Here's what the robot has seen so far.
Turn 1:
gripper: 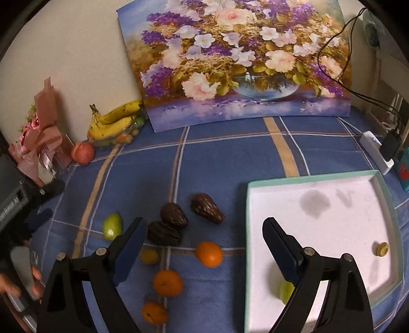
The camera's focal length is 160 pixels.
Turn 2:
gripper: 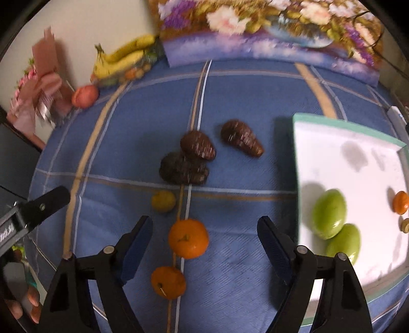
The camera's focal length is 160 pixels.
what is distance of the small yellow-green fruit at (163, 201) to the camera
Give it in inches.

That's 6.5 inches.

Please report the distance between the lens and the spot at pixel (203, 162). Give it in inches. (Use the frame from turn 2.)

Approximately 6.9 inches.

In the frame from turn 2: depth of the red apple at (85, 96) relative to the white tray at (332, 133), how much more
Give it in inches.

The gap is 5.7 inches.

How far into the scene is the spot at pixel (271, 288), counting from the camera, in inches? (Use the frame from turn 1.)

That's 5.9 inches.

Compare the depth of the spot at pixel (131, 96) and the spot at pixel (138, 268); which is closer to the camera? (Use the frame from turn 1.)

Going with the spot at pixel (138, 268).

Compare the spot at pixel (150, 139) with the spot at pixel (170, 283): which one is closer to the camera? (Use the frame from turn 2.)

I'd say the spot at pixel (170, 283).

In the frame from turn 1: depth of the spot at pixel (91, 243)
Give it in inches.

It's roughly 9.5 inches from the lens.

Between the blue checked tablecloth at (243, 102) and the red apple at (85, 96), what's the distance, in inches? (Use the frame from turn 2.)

Estimated: 16.5 inches.

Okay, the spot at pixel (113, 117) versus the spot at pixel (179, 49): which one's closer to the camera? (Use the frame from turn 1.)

It's the spot at pixel (179, 49).

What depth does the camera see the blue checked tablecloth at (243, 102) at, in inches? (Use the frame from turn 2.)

Looks like 8.3 inches.

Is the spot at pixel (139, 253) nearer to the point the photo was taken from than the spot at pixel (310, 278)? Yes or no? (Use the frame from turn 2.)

no

